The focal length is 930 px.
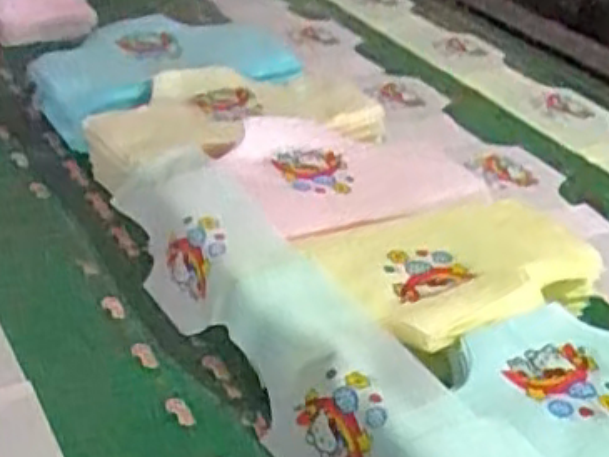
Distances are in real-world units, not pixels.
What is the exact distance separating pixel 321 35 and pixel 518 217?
2.187ft

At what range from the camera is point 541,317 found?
76.5cm

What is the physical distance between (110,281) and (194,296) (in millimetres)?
97

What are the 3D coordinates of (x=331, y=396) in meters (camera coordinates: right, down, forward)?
(0.020, 0.128, 0.706)

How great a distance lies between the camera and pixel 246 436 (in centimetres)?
73.0

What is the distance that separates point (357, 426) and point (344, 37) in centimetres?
85.6

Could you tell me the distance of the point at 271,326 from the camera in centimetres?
77.5

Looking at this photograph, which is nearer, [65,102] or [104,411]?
[104,411]

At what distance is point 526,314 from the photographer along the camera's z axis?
0.77 metres

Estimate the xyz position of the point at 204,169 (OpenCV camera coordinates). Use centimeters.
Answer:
(-9.9, -5.8, 91.5)

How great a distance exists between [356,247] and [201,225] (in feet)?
0.47

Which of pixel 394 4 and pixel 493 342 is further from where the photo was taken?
pixel 394 4

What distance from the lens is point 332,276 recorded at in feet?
2.65

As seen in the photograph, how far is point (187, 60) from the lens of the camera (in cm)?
115.0

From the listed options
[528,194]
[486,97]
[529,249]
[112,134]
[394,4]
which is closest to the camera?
[529,249]

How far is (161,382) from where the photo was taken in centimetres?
76.0

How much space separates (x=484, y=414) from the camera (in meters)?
0.68

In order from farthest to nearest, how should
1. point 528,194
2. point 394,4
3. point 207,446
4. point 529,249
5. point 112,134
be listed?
point 394,4 → point 528,194 → point 112,134 → point 529,249 → point 207,446

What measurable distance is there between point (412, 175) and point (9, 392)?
475 millimetres

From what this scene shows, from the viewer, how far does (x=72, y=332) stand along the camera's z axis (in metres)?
0.81

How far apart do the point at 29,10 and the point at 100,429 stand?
0.71 meters

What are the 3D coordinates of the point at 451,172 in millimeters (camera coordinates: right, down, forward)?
(162, -62, 1043)
